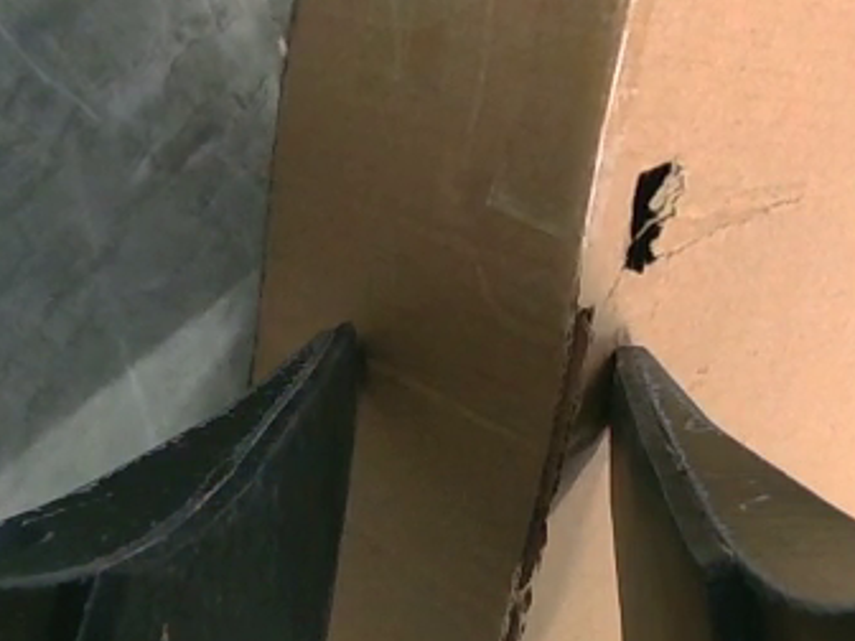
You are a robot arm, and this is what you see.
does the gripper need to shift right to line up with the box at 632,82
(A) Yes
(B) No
(A) Yes
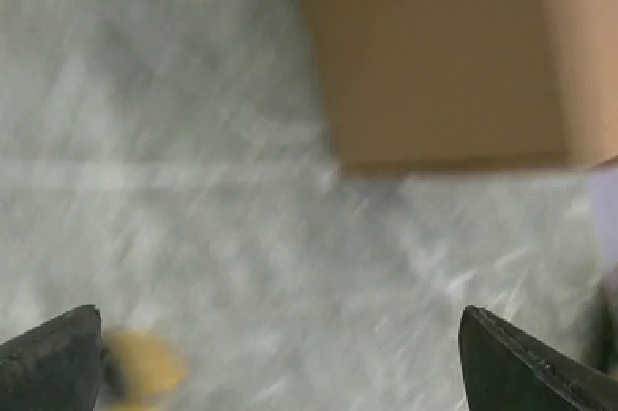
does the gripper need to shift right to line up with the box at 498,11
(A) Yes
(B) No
(A) Yes
